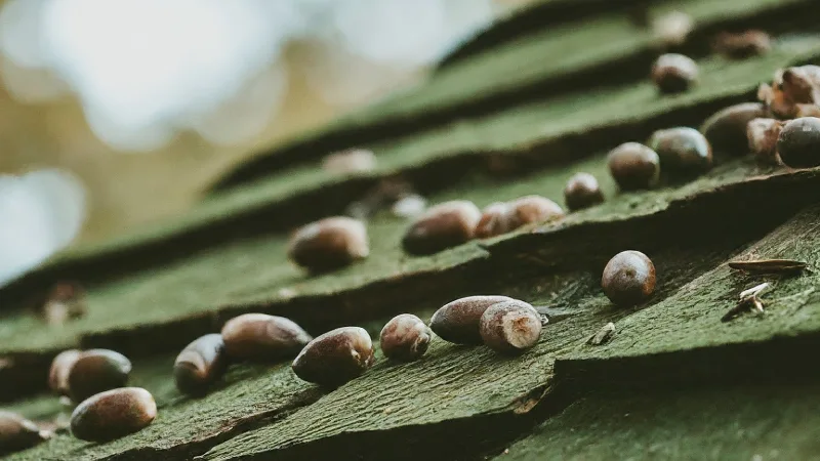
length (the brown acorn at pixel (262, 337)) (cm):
3
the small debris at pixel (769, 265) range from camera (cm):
23
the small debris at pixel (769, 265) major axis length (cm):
2
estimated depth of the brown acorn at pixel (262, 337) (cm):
29
